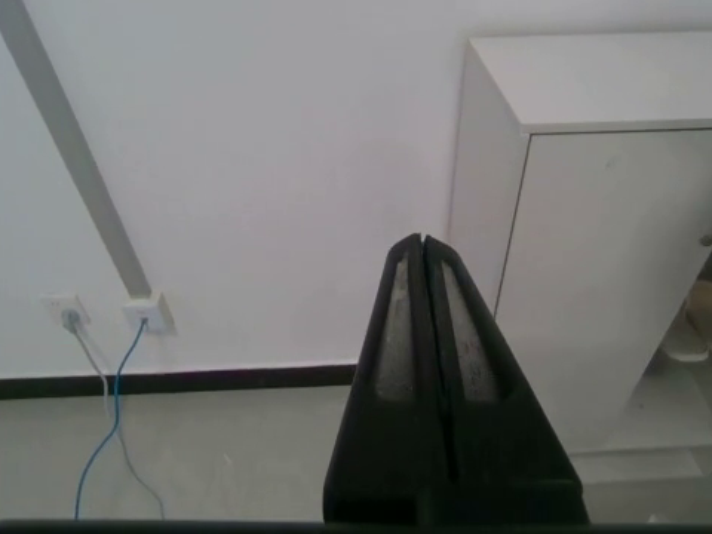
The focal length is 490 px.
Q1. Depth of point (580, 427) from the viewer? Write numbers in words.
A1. ninety-five centimetres

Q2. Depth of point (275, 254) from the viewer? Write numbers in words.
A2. one hundred five centimetres

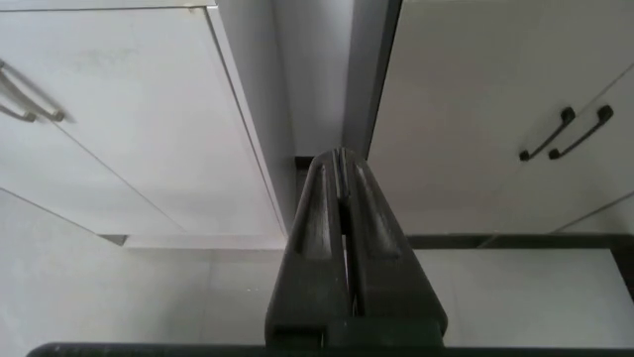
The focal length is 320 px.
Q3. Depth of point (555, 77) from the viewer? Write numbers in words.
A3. forty-seven centimetres

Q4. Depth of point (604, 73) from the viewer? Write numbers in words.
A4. forty-seven centimetres

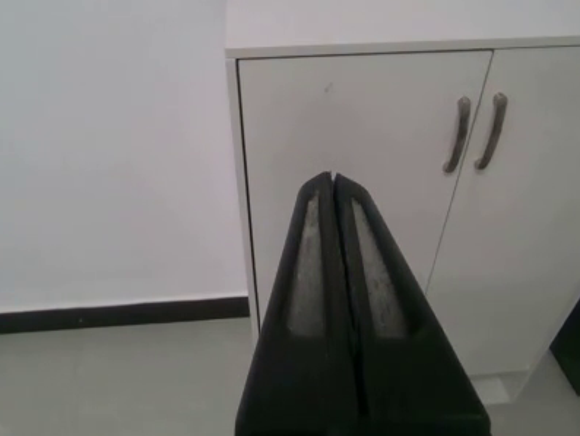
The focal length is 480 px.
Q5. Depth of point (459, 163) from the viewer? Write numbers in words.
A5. sixty-four centimetres

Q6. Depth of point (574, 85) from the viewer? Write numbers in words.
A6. fifty-seven centimetres

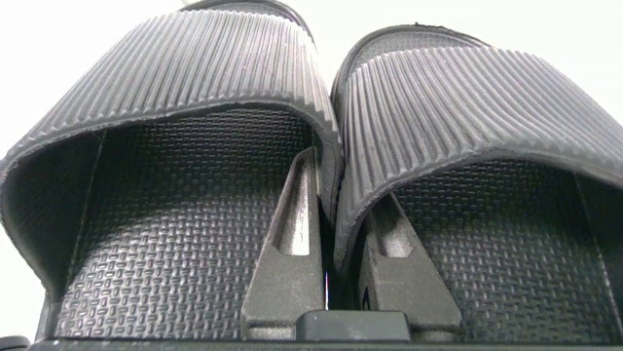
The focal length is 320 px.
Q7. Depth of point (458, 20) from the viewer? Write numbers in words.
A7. forty-three centimetres

